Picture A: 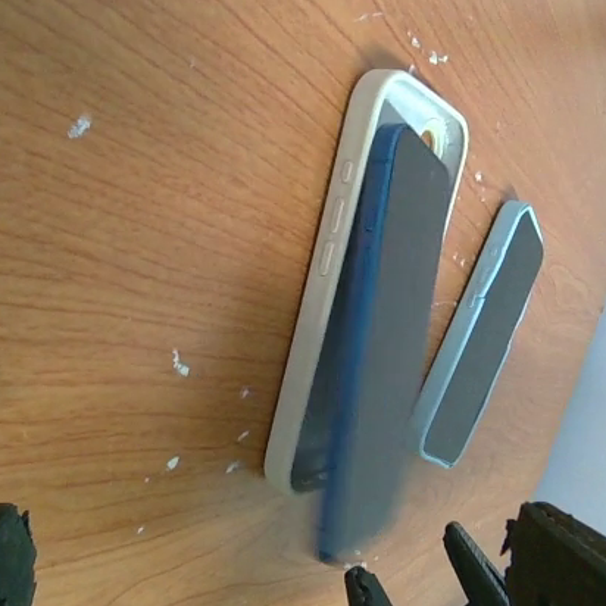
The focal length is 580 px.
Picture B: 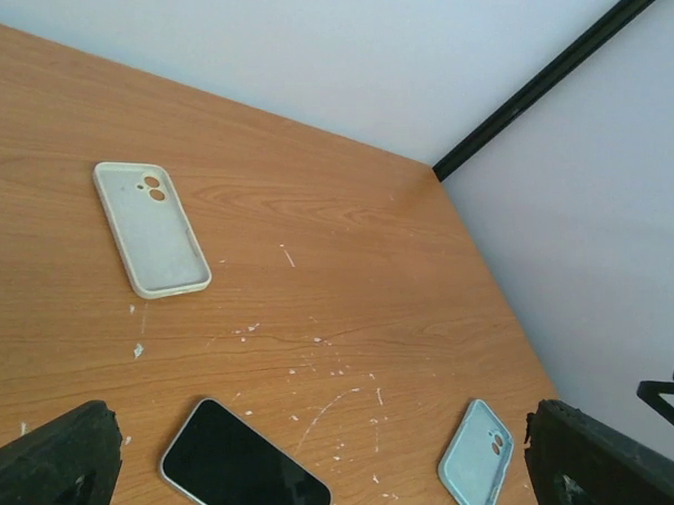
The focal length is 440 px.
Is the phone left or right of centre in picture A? right
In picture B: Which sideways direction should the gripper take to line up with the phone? left
